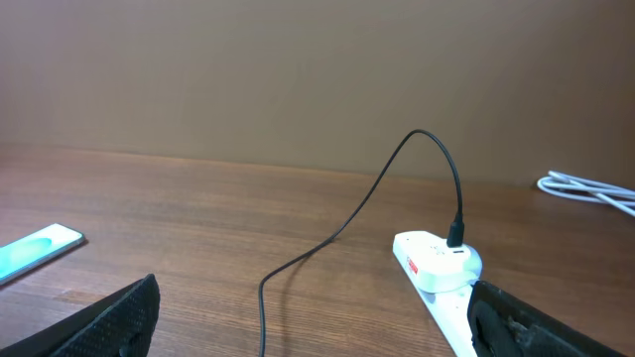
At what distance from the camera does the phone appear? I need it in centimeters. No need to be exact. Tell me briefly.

The phone is at a depth of 38 cm.

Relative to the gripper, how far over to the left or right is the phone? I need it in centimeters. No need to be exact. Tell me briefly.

Relative to the jaws, the side-to-side position of the phone is 34 cm left.

